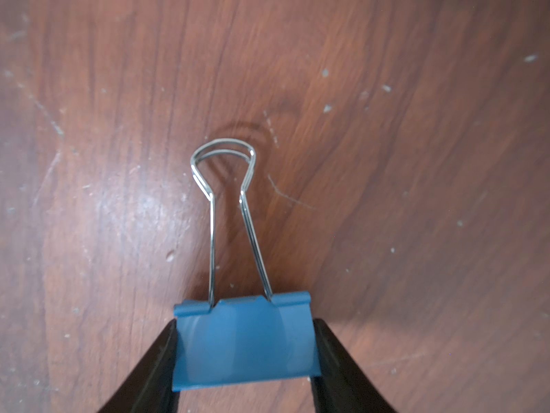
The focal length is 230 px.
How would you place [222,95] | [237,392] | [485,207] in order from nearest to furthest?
[222,95]
[485,207]
[237,392]

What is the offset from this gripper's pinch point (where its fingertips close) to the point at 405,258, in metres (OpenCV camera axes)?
(0.061, -0.030, 0.002)

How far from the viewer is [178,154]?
0.076 meters

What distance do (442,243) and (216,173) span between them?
89 millimetres

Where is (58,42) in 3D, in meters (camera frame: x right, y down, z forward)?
(-0.065, -0.046, 0.061)

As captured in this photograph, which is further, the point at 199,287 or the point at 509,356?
the point at 509,356

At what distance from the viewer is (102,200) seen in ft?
0.260

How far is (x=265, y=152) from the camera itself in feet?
0.256

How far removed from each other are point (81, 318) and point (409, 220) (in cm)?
14.6

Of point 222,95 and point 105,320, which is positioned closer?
point 222,95

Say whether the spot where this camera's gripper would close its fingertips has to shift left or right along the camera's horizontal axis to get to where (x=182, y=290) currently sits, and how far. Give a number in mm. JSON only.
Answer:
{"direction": "left", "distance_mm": 29}

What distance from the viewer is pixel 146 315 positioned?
0.327ft

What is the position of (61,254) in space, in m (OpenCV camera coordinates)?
(-0.088, 0.019, 0.086)

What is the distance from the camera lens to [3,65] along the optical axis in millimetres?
61

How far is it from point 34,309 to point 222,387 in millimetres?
97

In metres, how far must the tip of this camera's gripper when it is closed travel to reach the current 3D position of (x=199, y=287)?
0.028

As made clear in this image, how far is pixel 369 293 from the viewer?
4.04 inches

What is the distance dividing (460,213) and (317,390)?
7.9 cm

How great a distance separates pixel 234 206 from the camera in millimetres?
84

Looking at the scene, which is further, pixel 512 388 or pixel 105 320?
pixel 512 388

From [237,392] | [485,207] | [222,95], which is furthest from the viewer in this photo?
[237,392]

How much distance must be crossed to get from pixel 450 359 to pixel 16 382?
0.224 m

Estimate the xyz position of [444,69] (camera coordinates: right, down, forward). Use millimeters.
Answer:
(49, -38, 74)

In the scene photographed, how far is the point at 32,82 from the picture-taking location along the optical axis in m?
0.064

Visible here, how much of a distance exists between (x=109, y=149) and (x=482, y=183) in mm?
129

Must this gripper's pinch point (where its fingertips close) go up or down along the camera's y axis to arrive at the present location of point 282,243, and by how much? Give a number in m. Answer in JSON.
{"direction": "up", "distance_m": 0.036}

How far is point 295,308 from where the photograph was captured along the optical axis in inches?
3.43
